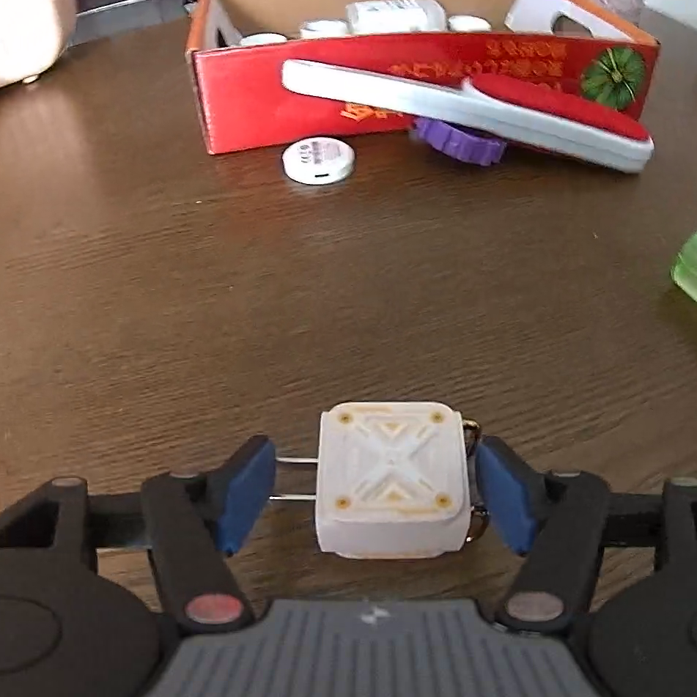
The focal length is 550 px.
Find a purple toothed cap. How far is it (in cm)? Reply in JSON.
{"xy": [472, 147], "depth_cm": 29.3}
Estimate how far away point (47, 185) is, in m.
0.309
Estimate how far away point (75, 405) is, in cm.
19.4
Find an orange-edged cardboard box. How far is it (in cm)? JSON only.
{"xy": [577, 51], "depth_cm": 32.1}
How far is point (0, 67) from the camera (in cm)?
42.3
